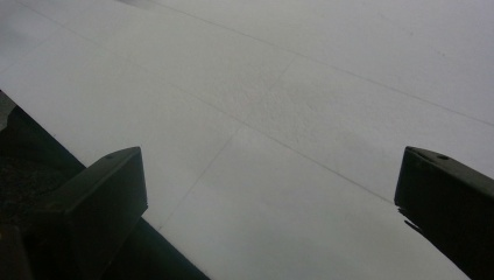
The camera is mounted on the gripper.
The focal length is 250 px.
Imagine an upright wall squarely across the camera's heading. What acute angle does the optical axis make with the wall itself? About 30°
